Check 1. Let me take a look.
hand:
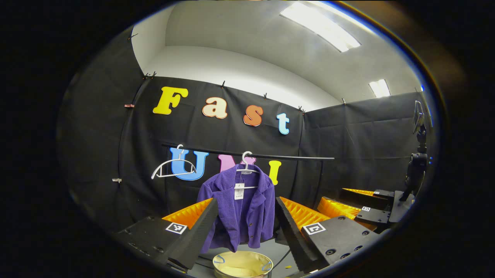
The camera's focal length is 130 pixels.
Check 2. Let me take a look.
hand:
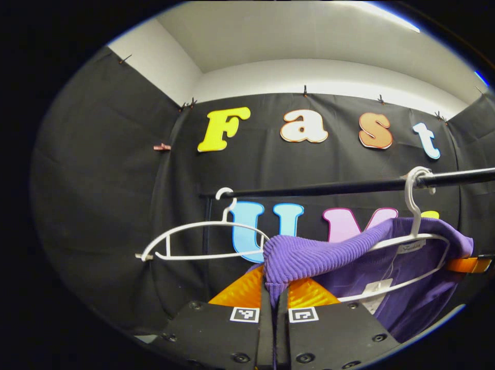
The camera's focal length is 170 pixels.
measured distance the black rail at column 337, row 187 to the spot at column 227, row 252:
0.634 meters
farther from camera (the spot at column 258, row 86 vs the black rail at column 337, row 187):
the spot at column 258, row 86
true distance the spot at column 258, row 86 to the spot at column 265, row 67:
0.521 meters
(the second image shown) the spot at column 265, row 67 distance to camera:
1.462 meters
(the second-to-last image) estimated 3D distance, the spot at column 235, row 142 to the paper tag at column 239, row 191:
0.614 meters
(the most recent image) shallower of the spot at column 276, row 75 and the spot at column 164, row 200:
the spot at column 164, row 200
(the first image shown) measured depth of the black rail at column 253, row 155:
0.548 meters
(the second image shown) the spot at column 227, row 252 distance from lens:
0.680 meters
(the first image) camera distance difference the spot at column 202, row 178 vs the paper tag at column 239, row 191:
0.384 meters
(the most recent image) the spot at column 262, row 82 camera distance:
1.351 meters
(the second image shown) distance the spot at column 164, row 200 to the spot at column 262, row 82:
1.470 meters
